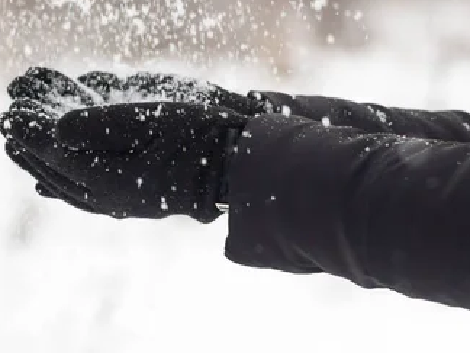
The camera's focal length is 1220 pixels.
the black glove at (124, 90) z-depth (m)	0.911
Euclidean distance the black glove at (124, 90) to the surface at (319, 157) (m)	0.247
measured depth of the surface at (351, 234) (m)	0.666
